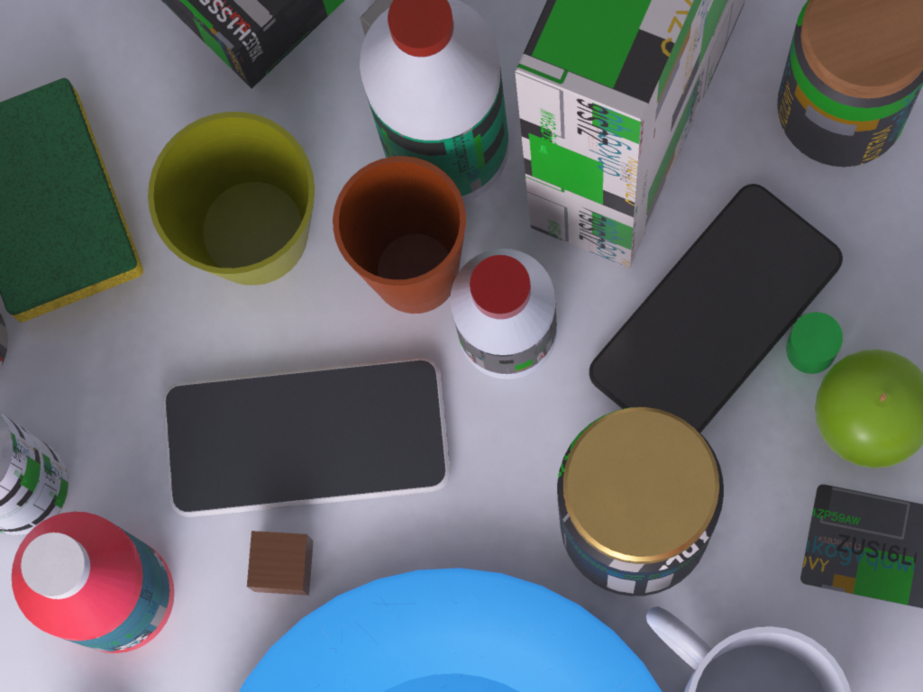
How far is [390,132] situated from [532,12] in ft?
0.558

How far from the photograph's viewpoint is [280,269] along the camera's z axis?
4.111 ft

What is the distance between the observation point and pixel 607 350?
1.260m

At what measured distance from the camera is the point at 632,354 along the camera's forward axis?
1.259 metres

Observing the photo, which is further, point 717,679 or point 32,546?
point 717,679

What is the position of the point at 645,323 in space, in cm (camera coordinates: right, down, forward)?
(9.9, -1.2, 126.2)

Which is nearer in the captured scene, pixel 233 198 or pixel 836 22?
pixel 836 22

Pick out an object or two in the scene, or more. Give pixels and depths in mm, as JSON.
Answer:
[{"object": "bottle", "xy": [505, 313], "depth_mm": 1160}, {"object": "cylinder", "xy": [814, 342], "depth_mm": 1230}]

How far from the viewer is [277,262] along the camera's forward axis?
3.986 ft

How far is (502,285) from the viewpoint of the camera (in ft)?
3.814

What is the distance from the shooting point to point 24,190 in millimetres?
1277

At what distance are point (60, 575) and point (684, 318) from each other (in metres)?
0.365

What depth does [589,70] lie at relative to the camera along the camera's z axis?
3.320 ft

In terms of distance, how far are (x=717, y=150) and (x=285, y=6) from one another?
0.247 m

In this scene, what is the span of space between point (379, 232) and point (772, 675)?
1.020 feet

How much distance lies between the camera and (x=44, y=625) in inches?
45.03

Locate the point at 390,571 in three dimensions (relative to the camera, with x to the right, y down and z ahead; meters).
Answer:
(-0.038, 0.120, 1.251)

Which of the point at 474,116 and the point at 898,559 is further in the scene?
the point at 898,559
